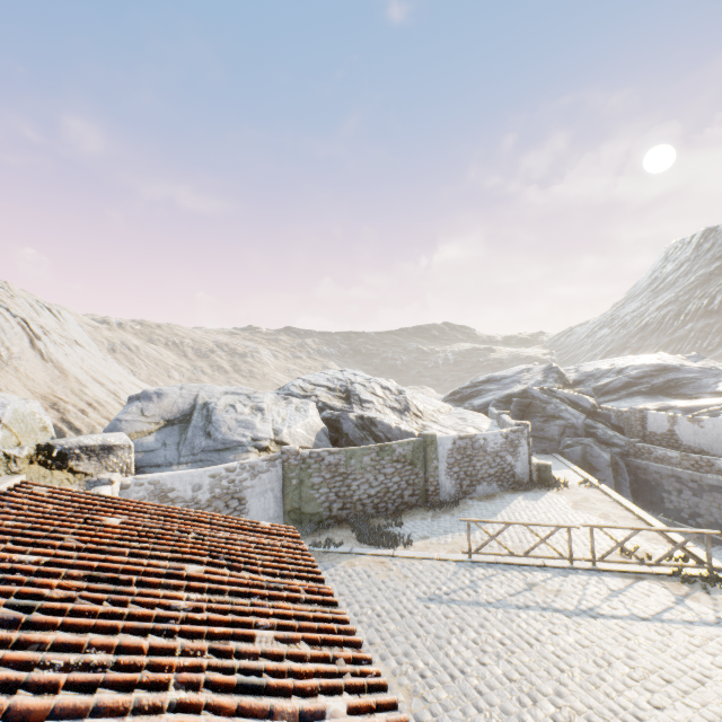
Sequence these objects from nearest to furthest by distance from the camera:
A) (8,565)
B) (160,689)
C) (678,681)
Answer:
(160,689)
(8,565)
(678,681)

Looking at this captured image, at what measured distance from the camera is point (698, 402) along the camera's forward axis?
2733cm

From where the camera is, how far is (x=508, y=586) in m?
9.87

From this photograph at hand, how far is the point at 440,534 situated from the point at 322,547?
171 inches

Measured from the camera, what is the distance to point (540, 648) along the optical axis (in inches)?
299

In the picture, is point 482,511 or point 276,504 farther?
point 482,511

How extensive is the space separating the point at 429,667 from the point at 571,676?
8.74 feet

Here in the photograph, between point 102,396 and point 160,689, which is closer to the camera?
point 160,689

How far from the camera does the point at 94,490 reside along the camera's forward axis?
9945 millimetres

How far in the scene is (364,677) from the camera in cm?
326

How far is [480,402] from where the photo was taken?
3334 centimetres

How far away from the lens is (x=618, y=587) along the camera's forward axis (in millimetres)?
9625

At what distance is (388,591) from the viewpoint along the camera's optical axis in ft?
32.2

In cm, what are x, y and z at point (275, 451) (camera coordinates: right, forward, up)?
(-361, 1530, -385)

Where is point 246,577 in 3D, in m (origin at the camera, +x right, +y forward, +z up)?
(-1.39, 4.37, -2.62)

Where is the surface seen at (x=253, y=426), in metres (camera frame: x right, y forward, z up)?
(-4.68, 15.69, -2.87)

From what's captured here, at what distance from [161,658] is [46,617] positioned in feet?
3.12

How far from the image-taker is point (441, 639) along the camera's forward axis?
7.97 metres

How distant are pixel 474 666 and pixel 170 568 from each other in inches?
258

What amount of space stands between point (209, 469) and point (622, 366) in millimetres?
38349

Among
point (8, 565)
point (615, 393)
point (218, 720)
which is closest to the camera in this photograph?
point (218, 720)

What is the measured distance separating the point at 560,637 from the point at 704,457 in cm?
1840
